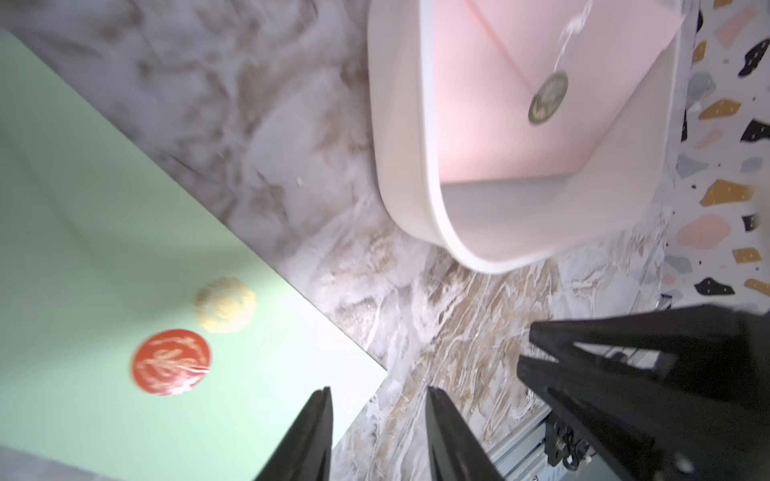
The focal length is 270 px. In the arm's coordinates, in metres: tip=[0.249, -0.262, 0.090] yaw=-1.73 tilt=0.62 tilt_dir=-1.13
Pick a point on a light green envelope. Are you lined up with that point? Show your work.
Light green envelope: at (124, 250)
Spot straight below the gripper: (318, 327)
Offset right in the image ≈ -0.079 m
Offset up in the image ≈ 0.048 m
Image right, in the arm's axes = (cos(yaw), sin(yaw)) = (cos(-1.73), sin(-1.73)) = (-0.159, -0.987)
Image up, in the arm's axes = (-sin(yaw), cos(yaw)) = (0.987, -0.159)
Move = offset right · image right + offset up · image up = -0.079 · (-0.159, -0.987) + 0.048 · (0.987, -0.159) = (0.060, 0.070) m
Target = tip + move = (0.249, -0.262) + (0.060, 0.070) = (0.309, -0.192) m
Distance to move = √(0.060² + 0.070²) = 0.092 m
Lined up (within 0.02 m)? 0.092 ≥ 0.02, so no
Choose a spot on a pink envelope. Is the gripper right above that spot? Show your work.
Pink envelope: at (500, 103)
Spot straight below the gripper: (318, 327)
Offset right in the image ≈ 0.103 m
Offset up in the image ≈ 0.121 m
Image right, in the arm's axes = (cos(yaw), sin(yaw)) = (cos(-1.73), sin(-1.73)) = (-0.159, -0.987)
Image up, in the arm's axes = (-sin(yaw), cos(yaw)) = (0.987, -0.159)
Move = offset right · image right + offset up · image up = 0.103 · (-0.159, -0.987) + 0.121 · (0.987, -0.159) = (0.103, -0.121) m
Target = tip + move = (0.249, -0.262) + (0.103, -0.121) = (0.352, -0.383) m
Distance to move = √(0.103² + (-0.121)²) = 0.159 m
Lined up (within 0.02 m)? 0.159 ≥ 0.02, so no
